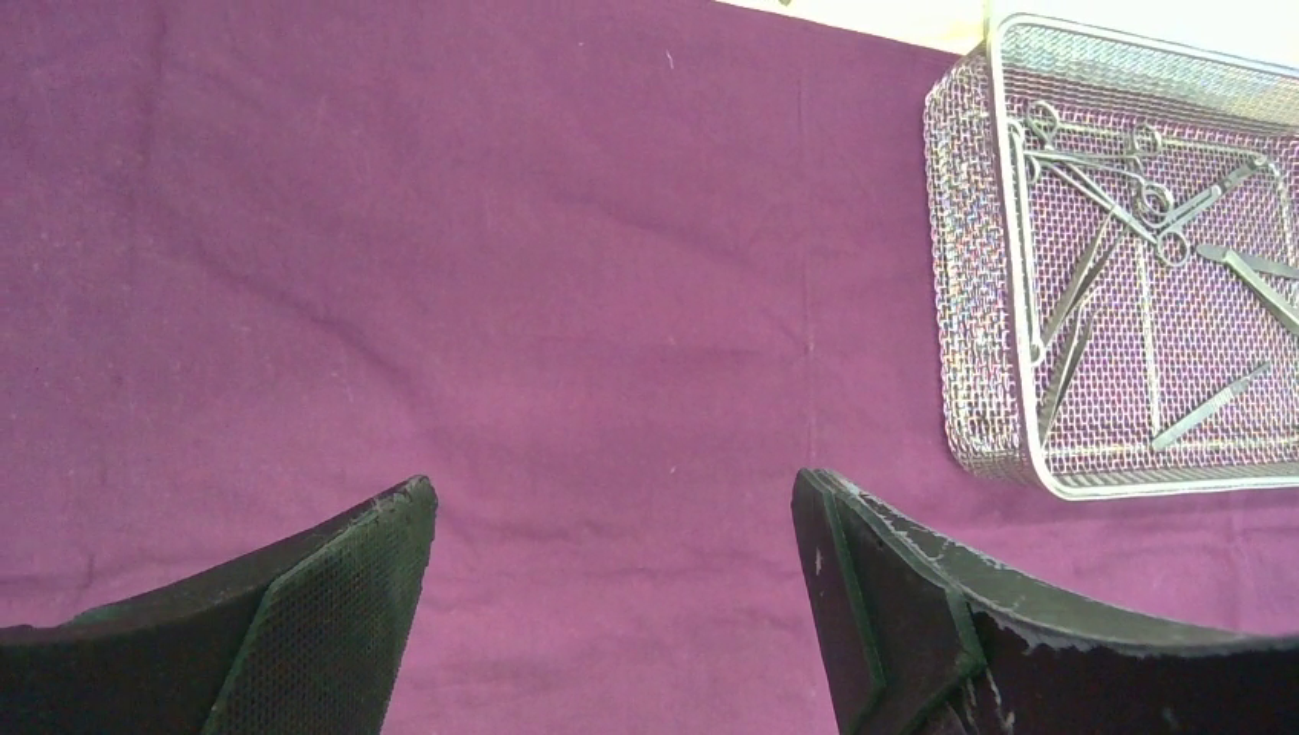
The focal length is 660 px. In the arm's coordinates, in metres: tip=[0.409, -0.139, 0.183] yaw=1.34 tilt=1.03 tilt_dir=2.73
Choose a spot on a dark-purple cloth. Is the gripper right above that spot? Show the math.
Dark-purple cloth: pixel (489, 244)
Where the gripper would land: (540, 479)
Error right in the picture: about -0.028 m
Error up in the picture: about 0.109 m
Picture right, in the arm's axes = (cos(yaw), sin(yaw)) = (cos(1.34), sin(1.34)) = (0.229, 0.973)
Picture up, in the arm's axes = (-sin(yaw), cos(yaw)) = (-0.973, 0.229)
Move = error right * picture right + error up * picture up = -0.028 * (0.229, 0.973) + 0.109 * (-0.973, 0.229) = (-0.112, -0.002) m
Goal = tip + move = (0.409, -0.139) + (-0.112, -0.002) = (0.297, -0.141) m
Distance to move = sqrt((-0.112)^2 + (-0.002)^2) = 0.112 m
Lined up (within 0.02 m)? 0.112 >= 0.02, so no
